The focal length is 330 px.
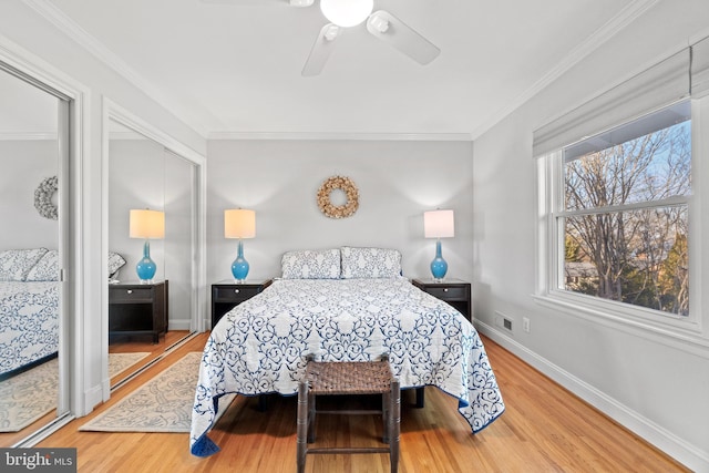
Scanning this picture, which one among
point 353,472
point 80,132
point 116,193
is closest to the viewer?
point 353,472

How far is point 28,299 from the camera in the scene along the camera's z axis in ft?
6.11

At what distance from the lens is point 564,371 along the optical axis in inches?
98.0

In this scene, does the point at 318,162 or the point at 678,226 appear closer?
the point at 678,226

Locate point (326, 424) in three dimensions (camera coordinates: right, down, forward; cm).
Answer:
(-17, 114, 202)

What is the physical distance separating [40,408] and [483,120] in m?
4.37

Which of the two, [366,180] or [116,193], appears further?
[366,180]

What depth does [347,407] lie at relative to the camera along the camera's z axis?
7.29 ft

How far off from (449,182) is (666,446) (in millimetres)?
3076

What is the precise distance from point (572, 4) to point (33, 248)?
10.9 feet

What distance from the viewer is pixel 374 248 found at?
4.06 m

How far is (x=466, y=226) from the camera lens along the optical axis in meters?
4.21

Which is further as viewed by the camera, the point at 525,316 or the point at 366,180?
the point at 366,180

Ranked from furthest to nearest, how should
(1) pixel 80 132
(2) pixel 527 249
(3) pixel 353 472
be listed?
(2) pixel 527 249, (1) pixel 80 132, (3) pixel 353 472

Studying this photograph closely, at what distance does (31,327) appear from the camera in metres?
1.88

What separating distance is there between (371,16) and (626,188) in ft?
6.20

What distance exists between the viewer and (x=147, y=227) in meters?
2.92

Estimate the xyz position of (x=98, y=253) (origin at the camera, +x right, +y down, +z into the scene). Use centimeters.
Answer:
(-172, 11, 224)

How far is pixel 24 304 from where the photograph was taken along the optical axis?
1841mm

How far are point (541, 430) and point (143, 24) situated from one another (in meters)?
3.41

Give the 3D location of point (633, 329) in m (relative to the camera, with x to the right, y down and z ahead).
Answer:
(1.60, 0.53, 1.92)

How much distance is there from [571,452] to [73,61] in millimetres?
3659

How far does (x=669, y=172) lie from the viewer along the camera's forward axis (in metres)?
1.84
